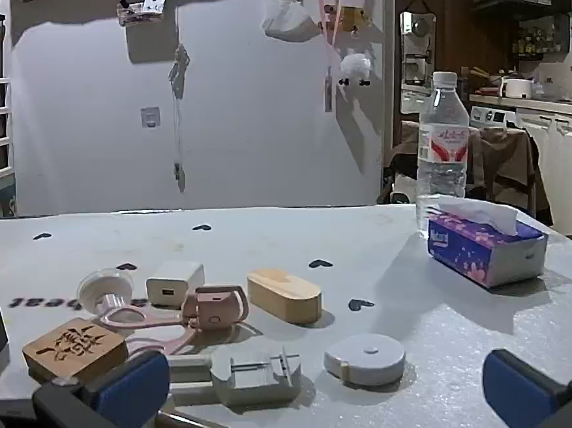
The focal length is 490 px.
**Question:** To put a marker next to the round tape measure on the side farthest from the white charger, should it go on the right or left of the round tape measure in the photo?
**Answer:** right

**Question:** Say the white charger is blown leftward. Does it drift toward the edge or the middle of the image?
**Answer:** the edge

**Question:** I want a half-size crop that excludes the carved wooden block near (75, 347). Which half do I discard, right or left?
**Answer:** left

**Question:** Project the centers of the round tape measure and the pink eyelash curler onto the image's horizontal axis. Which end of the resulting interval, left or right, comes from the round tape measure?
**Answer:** right

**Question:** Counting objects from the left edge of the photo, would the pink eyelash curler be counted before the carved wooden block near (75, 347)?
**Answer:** no

